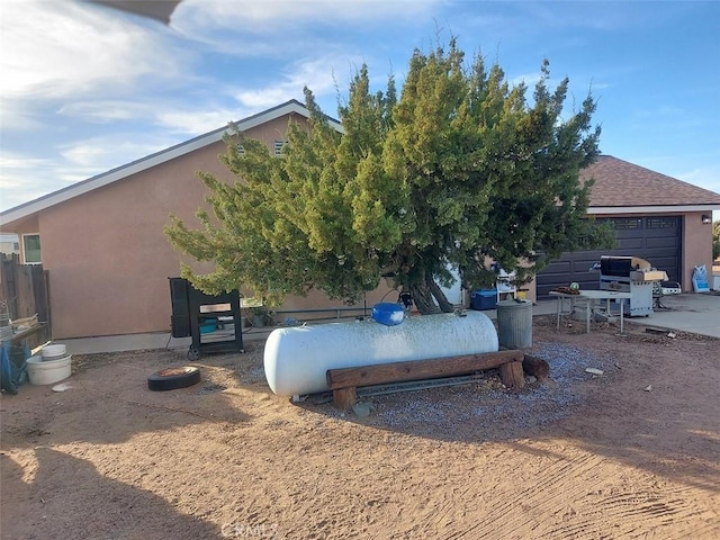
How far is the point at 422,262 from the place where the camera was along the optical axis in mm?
6730

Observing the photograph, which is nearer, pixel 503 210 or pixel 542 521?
pixel 542 521

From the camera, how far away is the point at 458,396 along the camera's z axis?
5.88 metres

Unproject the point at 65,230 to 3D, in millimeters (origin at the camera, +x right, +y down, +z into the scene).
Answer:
(-6136, -833, 10297)

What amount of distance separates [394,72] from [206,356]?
218 inches

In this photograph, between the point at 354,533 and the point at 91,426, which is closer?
the point at 354,533

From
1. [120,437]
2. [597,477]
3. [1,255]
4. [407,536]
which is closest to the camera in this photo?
[407,536]

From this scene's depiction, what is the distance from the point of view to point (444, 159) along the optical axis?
5.17 meters

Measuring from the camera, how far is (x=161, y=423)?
545 centimetres

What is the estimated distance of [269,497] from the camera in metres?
3.71

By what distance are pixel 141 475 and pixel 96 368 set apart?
4548 millimetres

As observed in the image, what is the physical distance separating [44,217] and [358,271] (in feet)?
25.9

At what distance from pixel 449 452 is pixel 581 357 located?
13.0 feet

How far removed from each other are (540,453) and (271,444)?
2.45 m

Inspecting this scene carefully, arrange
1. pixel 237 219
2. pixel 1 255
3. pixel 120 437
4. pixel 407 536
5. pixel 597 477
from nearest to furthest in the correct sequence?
1. pixel 407 536
2. pixel 597 477
3. pixel 120 437
4. pixel 237 219
5. pixel 1 255

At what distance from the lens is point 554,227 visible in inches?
254

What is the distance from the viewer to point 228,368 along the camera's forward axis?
773 cm

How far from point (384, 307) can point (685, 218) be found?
521 inches

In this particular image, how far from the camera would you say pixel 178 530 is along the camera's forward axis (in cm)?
332

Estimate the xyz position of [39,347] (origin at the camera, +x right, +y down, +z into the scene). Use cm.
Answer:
(-621, 150, 959)

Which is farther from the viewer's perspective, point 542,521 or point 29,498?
point 29,498

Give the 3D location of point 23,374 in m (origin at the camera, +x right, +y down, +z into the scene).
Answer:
(-4.90, 1.51, 7.18)

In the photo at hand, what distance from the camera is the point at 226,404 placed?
6000 mm
